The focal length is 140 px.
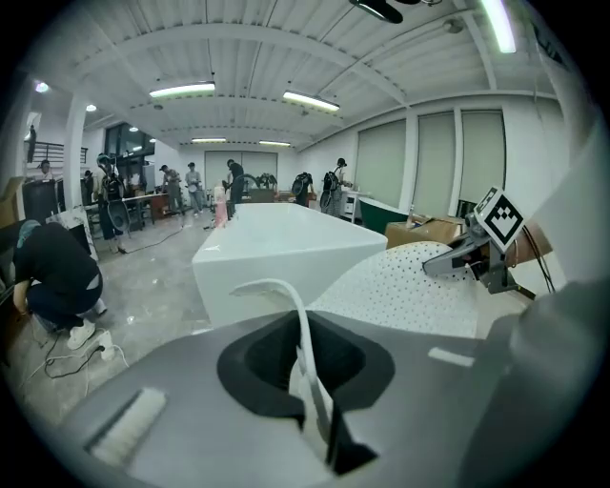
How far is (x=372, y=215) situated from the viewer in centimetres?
264.7

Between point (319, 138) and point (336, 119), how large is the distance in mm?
1348

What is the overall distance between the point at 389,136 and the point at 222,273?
4.161 m

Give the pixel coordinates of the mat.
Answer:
[409, 285]

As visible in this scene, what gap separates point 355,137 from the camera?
3.413 meters

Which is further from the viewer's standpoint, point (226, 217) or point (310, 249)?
point (226, 217)

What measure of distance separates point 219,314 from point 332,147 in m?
5.382

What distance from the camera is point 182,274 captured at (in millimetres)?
1183

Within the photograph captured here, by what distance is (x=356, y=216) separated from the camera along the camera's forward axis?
3.514 metres

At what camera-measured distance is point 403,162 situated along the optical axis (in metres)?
2.545

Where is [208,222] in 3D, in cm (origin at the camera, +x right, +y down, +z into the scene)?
(-222.1, -45.2, 311.5)

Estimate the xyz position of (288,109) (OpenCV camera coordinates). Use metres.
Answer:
(-0.302, -3.322, 2.849)

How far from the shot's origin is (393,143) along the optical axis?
8.610ft

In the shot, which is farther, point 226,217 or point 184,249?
point 184,249

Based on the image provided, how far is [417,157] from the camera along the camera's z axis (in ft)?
7.303

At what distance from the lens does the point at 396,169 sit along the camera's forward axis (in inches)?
108.24

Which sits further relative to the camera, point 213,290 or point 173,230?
point 173,230

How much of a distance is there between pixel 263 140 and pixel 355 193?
4034 mm

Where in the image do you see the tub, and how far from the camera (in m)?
[285, 253], 0.410 m
